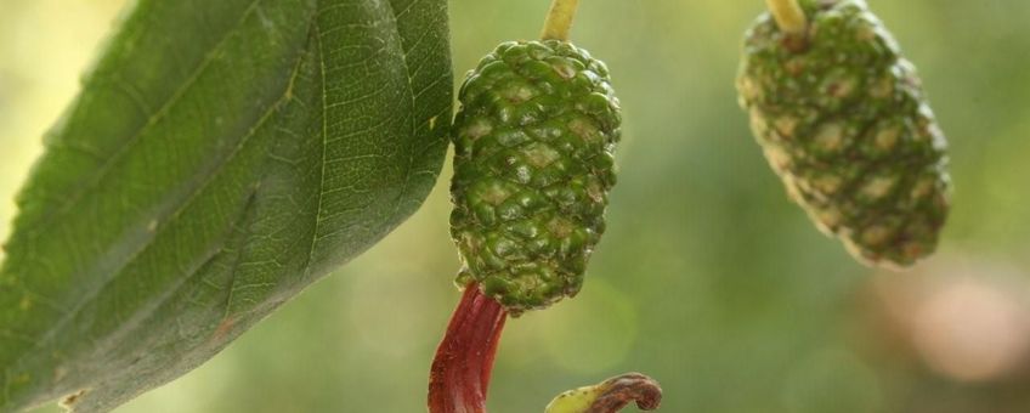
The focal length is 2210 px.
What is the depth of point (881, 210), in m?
0.143
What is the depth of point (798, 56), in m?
0.141
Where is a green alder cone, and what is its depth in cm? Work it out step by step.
Location: (531, 171)
Edges: (516, 315), (548, 40)
Size in the image = √((548 - 516)² + (315 - 40)²) = 277 px
Real size ≈ 1.5 cm
Depth = focal length · real size / size in the image = 2210 · 1.5 / 277 = 12.0 cm
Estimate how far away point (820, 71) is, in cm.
14.1
